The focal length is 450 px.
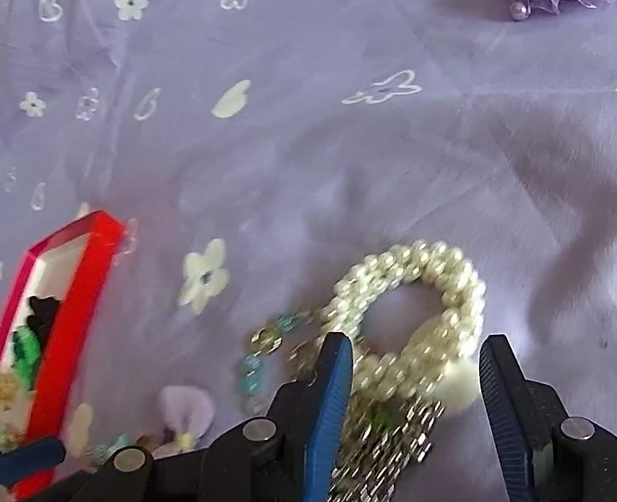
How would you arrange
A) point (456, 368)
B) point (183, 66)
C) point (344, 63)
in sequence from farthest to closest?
1. point (183, 66)
2. point (344, 63)
3. point (456, 368)

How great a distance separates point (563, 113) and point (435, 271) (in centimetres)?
8.1

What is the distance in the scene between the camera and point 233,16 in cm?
38.8

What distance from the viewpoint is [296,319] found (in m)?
0.19

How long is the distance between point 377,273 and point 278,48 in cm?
23.9

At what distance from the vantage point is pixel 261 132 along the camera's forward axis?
0.910 ft

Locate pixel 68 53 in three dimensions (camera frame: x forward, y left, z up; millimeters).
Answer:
(474, 325, 239)

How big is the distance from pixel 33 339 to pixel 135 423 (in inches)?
7.05

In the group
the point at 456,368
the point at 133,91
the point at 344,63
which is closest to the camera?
the point at 456,368

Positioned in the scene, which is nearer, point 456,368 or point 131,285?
point 456,368

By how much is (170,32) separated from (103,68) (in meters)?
0.12

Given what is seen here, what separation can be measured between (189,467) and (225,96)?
1.001 ft

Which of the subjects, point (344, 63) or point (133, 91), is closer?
point (344, 63)

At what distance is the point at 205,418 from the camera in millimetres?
186

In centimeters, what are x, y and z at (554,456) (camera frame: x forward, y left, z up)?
(6.7, -4.3, -3.9)

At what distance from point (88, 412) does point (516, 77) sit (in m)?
0.32

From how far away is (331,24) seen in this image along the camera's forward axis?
303 mm

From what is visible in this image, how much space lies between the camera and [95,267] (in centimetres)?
32.8

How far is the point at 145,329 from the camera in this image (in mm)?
257

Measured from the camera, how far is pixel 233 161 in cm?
27.9

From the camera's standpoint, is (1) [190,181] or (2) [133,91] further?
(2) [133,91]

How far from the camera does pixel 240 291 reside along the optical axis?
218mm

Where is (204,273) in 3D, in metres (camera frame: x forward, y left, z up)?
(0.243, 0.058, -0.013)
